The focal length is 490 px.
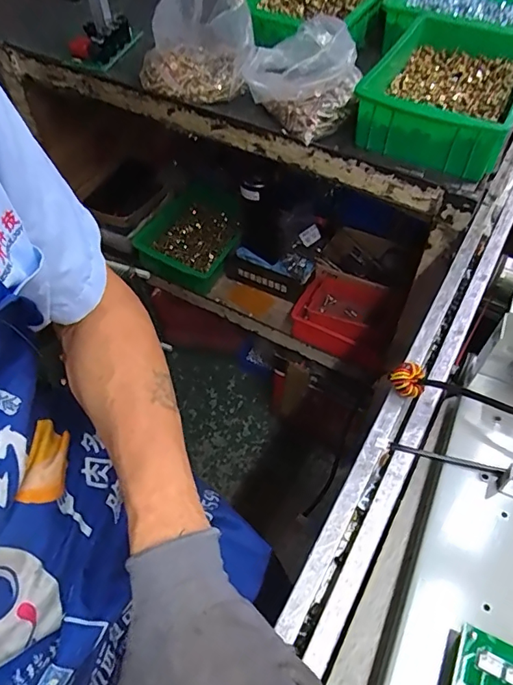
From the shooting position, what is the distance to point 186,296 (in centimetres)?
100.1

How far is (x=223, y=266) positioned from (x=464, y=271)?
577mm

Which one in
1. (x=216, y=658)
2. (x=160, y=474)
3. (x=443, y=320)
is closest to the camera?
(x=216, y=658)

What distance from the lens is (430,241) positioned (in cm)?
62.6

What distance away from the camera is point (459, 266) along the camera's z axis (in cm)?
50.6

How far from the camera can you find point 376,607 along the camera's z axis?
0.333 m

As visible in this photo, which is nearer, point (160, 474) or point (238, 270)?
point (160, 474)

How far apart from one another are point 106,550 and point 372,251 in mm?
778

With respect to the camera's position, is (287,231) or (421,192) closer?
(421,192)

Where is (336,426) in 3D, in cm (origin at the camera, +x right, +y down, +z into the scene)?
(17.2, 18.0, 105.2)

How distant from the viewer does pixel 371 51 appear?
29.91 inches

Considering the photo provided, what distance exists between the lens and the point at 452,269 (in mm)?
502

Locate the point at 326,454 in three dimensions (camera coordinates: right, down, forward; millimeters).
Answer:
(165, 265, 1159)

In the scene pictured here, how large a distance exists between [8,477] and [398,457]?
0.985ft

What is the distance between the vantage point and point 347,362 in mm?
906

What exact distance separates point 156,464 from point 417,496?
202mm

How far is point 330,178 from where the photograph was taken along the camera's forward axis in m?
0.629

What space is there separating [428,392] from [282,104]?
413 mm

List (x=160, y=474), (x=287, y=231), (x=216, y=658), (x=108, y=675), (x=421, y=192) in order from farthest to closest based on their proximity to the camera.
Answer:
(x=287, y=231) > (x=421, y=192) > (x=108, y=675) > (x=160, y=474) > (x=216, y=658)

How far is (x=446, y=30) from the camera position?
628 mm

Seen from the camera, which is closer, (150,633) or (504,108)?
(150,633)

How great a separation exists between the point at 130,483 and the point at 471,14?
2.672 feet

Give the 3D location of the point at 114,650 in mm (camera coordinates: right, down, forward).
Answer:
(-115, 249, 397)
